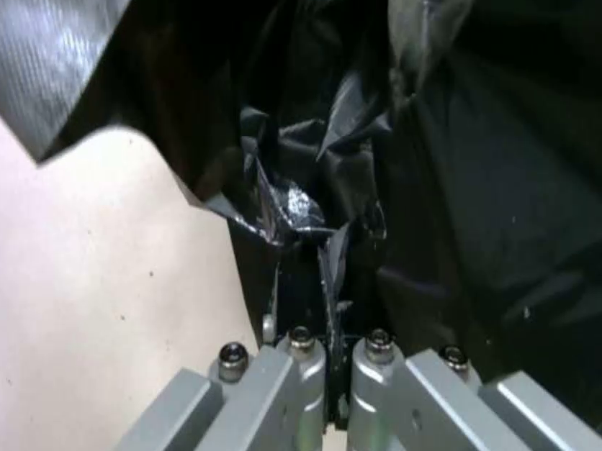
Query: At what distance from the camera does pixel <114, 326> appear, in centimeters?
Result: 38.1
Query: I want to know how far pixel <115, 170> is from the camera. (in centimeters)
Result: 33.0
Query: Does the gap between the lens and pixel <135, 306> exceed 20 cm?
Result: Yes
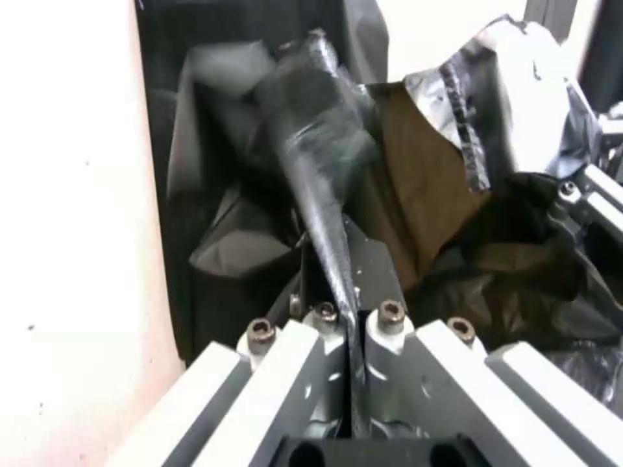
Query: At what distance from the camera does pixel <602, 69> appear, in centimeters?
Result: 61.2
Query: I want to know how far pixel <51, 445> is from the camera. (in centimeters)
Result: 31.9
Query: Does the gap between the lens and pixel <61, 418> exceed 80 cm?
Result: No
